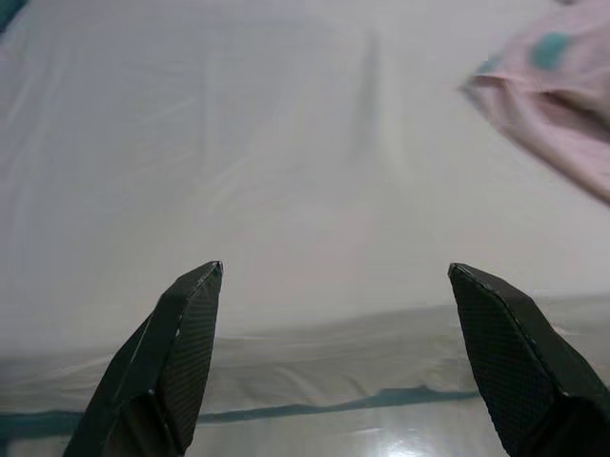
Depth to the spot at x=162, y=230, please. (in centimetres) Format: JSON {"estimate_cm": 44.2}
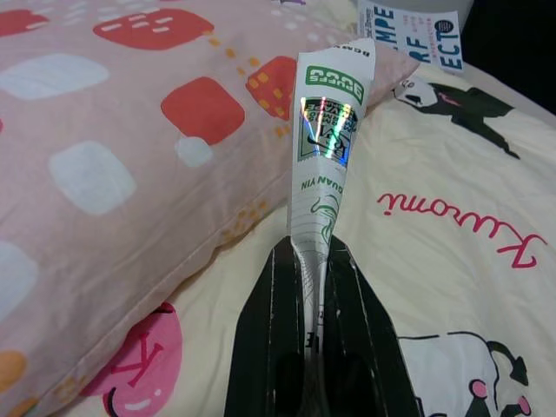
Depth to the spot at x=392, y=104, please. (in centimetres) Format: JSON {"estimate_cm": 46.3}
